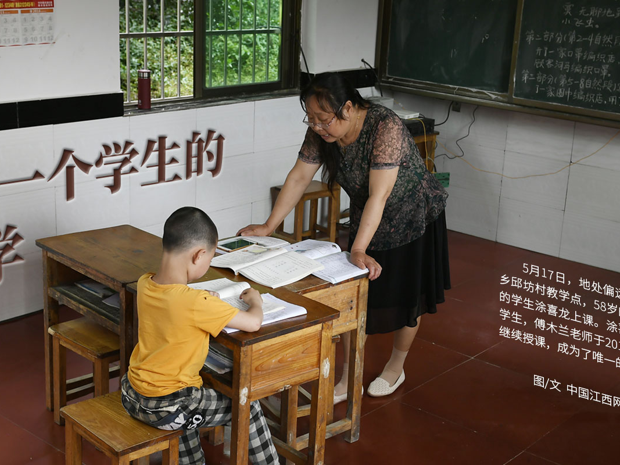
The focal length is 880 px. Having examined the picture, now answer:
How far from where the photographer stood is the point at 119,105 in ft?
14.9

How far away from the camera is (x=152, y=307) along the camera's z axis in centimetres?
249

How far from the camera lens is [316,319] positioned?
105 inches

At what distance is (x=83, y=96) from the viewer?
14.4 feet

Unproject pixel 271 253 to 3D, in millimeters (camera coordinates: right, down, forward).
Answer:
(-139, 74, 3143)

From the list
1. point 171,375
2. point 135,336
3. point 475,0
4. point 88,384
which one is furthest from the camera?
point 475,0

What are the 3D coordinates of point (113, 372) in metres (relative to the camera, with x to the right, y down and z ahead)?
(-0.77, 0.55, 3.43)

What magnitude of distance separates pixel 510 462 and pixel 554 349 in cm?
119

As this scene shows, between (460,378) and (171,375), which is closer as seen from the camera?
(171,375)

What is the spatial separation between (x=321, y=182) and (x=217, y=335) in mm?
3182

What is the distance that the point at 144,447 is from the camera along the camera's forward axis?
248cm

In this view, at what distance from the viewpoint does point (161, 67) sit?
16.0 feet

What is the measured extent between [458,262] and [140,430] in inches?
133

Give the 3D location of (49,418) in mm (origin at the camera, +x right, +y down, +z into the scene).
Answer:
(-1025, 731, 3455)

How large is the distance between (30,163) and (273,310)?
2.09 metres

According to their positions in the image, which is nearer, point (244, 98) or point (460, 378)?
point (460, 378)

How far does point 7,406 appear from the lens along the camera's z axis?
11.6 feet

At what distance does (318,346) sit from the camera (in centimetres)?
276

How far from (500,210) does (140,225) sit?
8.18ft

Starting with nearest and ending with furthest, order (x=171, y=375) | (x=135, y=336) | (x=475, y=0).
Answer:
(x=171, y=375), (x=135, y=336), (x=475, y=0)

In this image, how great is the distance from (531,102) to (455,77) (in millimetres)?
580

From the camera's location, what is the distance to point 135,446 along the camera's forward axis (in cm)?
245
